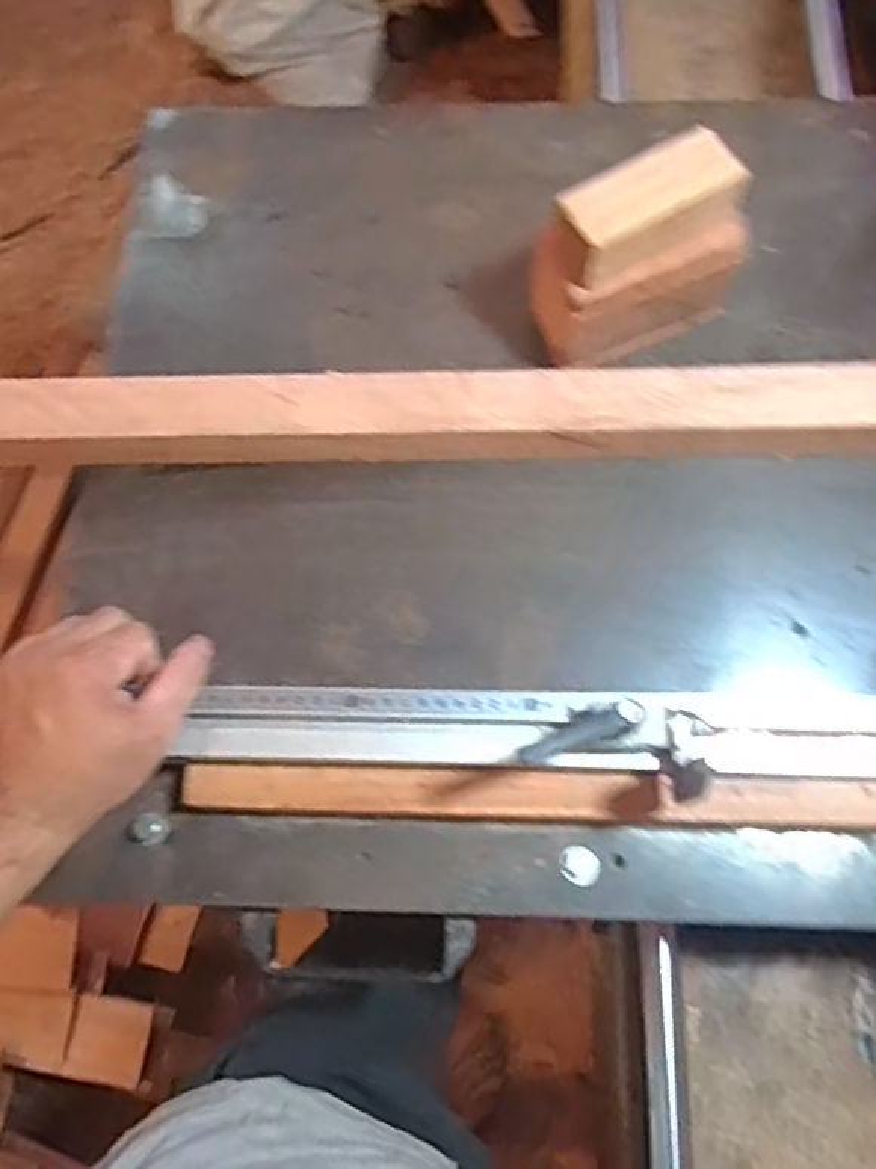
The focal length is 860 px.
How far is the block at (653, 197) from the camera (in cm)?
51.0
